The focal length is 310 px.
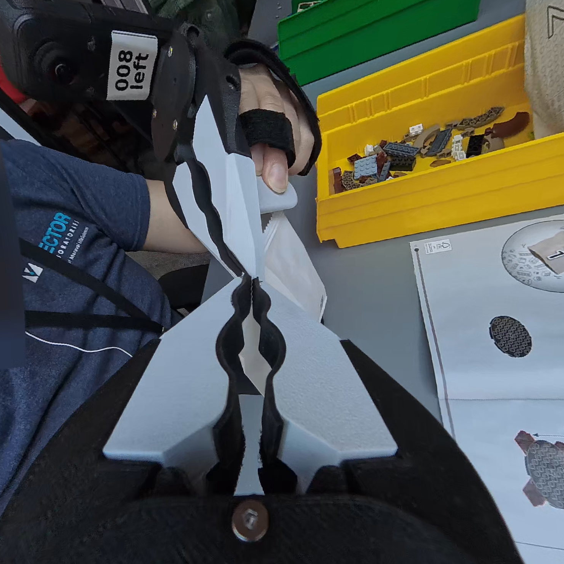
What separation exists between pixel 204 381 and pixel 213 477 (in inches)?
10.69

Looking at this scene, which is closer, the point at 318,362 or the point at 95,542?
the point at 95,542

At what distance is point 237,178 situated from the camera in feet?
0.51

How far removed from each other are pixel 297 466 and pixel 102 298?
35.4cm

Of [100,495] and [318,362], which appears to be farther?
[318,362]

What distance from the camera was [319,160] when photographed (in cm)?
47.1

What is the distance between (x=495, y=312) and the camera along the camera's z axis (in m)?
0.32

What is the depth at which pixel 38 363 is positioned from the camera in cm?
26.8

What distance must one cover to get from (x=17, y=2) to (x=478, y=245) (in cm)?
41.3

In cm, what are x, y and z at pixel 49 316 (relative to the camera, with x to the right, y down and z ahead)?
(-23.8, 3.6, 29.0)

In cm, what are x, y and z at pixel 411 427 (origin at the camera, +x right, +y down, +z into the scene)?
(2.8, 3.3, 7.0)

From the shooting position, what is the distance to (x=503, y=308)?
1.036 ft

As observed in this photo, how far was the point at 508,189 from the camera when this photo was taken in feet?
1.11

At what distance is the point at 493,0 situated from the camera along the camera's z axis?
518 millimetres

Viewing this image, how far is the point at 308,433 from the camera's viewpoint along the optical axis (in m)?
0.07

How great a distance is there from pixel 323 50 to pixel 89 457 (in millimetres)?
634

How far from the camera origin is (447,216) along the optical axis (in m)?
0.37

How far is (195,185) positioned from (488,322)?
294 mm

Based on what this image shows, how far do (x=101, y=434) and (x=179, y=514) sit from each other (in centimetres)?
2.8

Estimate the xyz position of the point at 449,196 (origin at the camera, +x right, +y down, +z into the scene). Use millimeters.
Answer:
(171, -85, 347)
